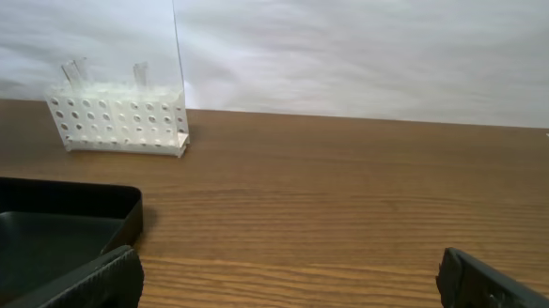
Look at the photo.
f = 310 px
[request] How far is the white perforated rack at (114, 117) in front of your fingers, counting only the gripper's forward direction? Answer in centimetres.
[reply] ~35.3 cm
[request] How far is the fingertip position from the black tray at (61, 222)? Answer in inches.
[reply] ~13.8 in
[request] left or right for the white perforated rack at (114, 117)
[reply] left
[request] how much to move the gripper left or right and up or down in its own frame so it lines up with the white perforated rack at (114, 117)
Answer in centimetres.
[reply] left: 26.2 cm, down: 6.8 cm
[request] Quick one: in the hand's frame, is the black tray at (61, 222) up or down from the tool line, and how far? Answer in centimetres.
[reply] down: 13.7 cm
